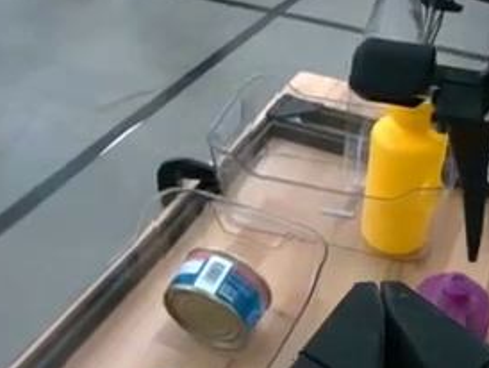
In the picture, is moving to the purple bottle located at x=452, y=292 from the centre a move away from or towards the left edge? away from
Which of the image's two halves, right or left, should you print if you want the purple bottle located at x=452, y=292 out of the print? left
